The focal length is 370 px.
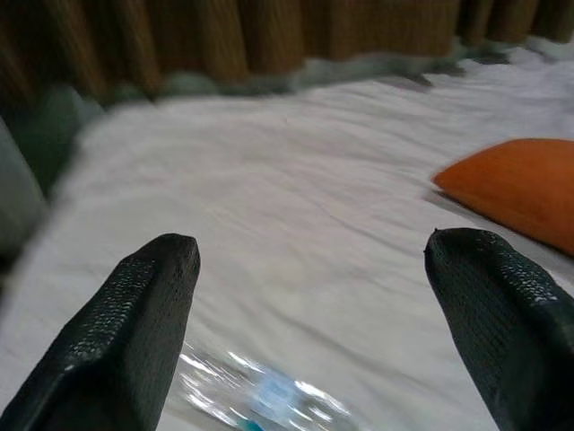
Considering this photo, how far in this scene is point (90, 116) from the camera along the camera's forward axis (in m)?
0.878

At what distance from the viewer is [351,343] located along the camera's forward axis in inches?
15.71

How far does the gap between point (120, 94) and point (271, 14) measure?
400 millimetres

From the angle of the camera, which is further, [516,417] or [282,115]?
[282,115]

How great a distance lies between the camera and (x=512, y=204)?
0.495m

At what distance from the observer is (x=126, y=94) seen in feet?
2.867

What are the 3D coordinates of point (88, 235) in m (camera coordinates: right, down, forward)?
(-0.304, 0.032, 0.549)

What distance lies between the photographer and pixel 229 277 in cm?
47.6

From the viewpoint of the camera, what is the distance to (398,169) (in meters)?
0.678

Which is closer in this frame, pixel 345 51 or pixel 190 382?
pixel 190 382

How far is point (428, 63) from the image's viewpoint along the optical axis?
3.307 ft

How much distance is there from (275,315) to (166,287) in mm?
368

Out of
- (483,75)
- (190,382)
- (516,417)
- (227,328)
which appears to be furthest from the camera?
(483,75)

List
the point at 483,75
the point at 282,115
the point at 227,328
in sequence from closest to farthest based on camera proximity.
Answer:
the point at 227,328
the point at 282,115
the point at 483,75

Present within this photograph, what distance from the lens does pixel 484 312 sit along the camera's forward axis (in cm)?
7.4

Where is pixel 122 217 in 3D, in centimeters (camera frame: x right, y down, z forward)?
(-26.5, 0.5, 57.7)

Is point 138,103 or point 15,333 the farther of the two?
point 138,103

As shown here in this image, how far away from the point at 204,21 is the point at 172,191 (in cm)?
39.8

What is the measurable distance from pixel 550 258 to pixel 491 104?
518mm

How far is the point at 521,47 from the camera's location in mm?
1027

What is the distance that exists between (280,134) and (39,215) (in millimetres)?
466

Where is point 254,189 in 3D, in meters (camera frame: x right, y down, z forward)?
(-0.061, -0.044, 0.631)
